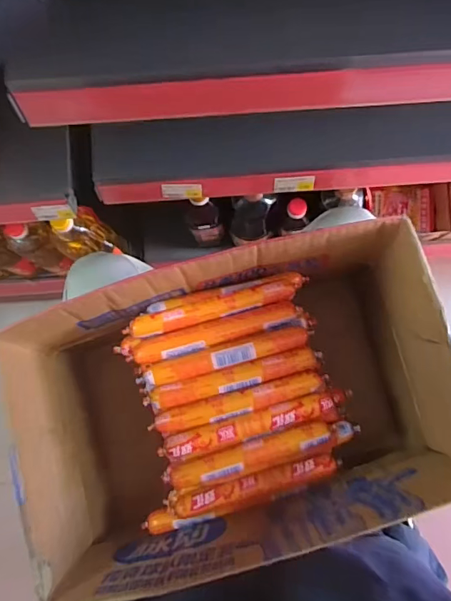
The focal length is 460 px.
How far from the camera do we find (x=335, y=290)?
0.597 metres

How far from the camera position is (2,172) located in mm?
720

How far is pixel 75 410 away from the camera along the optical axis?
50.5 centimetres

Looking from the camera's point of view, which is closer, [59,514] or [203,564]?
[203,564]

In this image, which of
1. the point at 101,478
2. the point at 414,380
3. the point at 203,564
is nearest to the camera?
the point at 203,564

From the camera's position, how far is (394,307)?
0.455 metres

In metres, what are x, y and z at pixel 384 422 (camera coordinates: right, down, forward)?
(0.195, 0.150, 0.563)

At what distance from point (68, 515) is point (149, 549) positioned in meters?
0.082

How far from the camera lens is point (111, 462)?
0.558m

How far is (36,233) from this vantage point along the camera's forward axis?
835mm

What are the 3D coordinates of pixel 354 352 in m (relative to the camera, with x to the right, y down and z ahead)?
(0.166, 0.066, 0.593)

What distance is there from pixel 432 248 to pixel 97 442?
37.09 inches

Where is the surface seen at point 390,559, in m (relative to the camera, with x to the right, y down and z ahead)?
(0.127, 0.200, 0.352)

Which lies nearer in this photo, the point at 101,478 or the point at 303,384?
the point at 303,384

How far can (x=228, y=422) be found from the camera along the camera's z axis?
0.409 m

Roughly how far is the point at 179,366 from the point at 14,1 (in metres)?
0.283

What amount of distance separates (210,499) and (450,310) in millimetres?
939

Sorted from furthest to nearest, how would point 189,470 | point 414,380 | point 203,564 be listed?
point 414,380 → point 189,470 → point 203,564

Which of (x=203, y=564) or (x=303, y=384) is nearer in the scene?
(x=203, y=564)

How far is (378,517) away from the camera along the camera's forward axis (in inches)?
14.06

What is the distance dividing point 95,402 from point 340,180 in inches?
20.05

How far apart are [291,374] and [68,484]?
0.240m

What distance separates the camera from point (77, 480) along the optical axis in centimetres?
46.1
